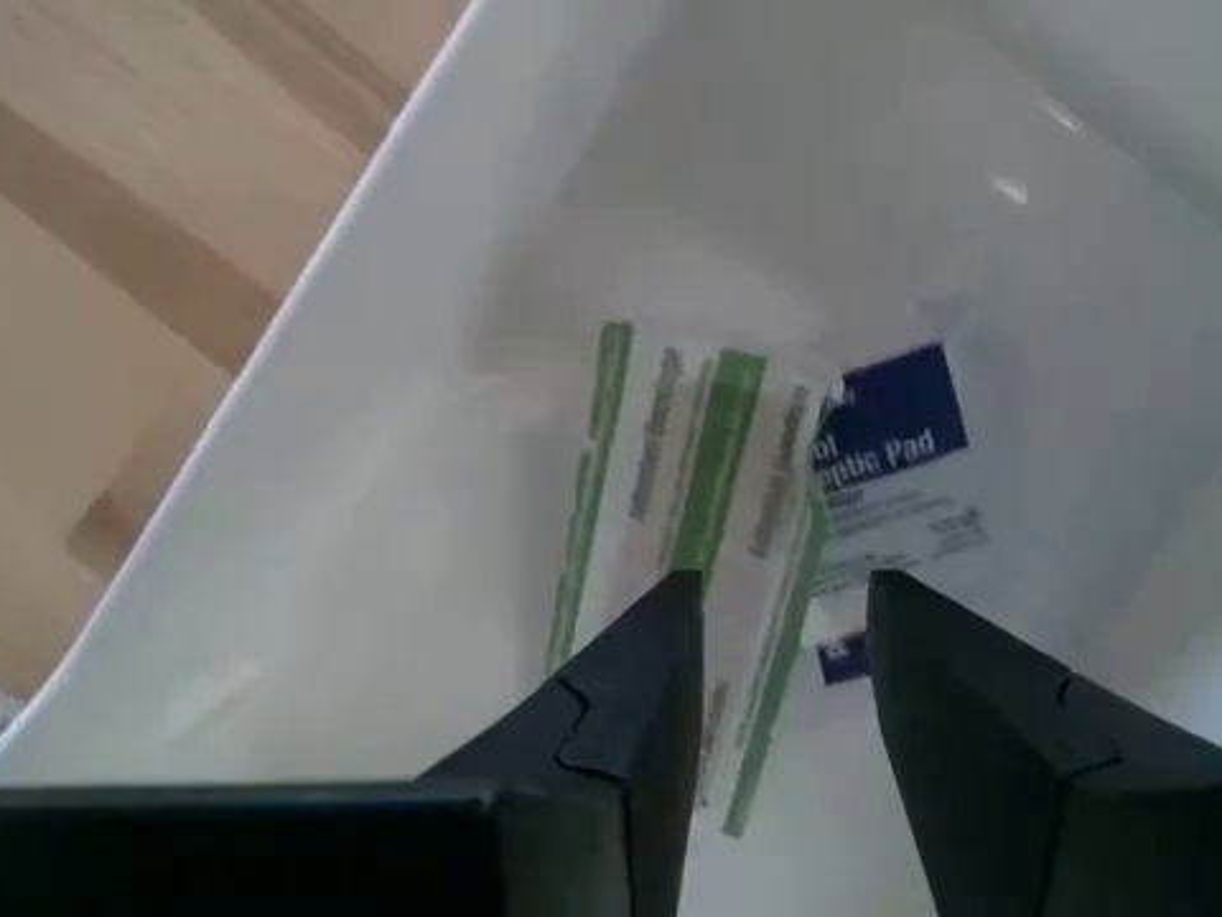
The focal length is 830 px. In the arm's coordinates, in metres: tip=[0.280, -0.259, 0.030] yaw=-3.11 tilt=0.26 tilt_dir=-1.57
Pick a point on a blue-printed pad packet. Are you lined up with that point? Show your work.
Blue-printed pad packet: at (892, 472)
Spot straight below the gripper: (779, 551)
Gap right in the image ≈ 0.018 m
Gap up in the image ≈ 0.014 m
Image right, in the arm's axes = (cos(yaw), sin(yaw)) = (cos(-3.11), sin(-3.11)) = (-1.000, -0.032)
Image up, in the arm's axes = (-sin(yaw), cos(yaw)) = (0.032, -1.000)
Move = gap right × image right + gap up × image up = 0.018 × (-1.000, -0.032) + 0.014 × (0.032, -1.000) = (-0.018, -0.015) m
Goal = tip + move = (0.280, -0.259) + (-0.018, -0.015) = (0.262, -0.274) m
Length of the move = √((-0.018)² + (-0.015)²) = 0.023 m
Lined up (within 0.02 m)? 0.023 ≥ 0.02, so no
